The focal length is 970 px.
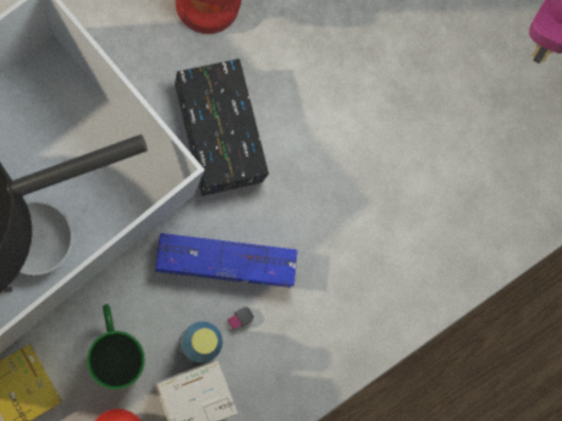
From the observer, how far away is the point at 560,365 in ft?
6.848

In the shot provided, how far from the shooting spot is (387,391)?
2019mm

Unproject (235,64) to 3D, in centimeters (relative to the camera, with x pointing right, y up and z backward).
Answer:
(-6.1, 19.5, -128.2)

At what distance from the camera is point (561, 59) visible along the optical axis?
1425 millimetres

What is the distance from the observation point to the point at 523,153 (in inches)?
54.79

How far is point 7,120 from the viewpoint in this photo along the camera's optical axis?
4.193 feet

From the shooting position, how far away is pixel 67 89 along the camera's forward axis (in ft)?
4.259

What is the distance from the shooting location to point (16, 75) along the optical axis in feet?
4.232

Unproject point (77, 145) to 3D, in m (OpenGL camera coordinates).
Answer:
(-0.274, 0.087, -1.288)

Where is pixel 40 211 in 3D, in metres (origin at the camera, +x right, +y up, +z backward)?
(-0.315, -0.002, -1.252)

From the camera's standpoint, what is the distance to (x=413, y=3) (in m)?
1.403

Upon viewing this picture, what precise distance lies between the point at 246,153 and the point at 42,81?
0.980 feet

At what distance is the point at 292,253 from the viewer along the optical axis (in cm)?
127.6
